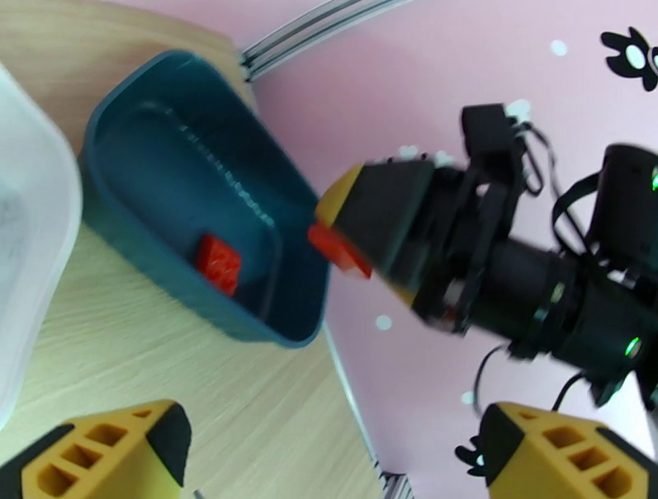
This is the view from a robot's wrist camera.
Q1. Where along the depth axis is the wooden table at <205, 395>, counting from the camera?
A1. Around 24.3 cm

Q2. What's the additional depth of the spot at pixel <348, 412> compared with the spot at pixel <613, 318>?
A2. Around 29.3 cm

Q3. Checking: how far is the wooden table at <205, 395> from the spot at pixel <264, 483>?
A3. Around 10.8 cm

Q4. Kindly provide the distance between the spot at pixel <613, 318> and the spot at pixel <559, 45>.
A4. Around 37.3 cm

Q5. Nearer to camera: the spot at pixel <414, 121>, or the spot at pixel <481, 118>?
A5. The spot at pixel <481, 118>

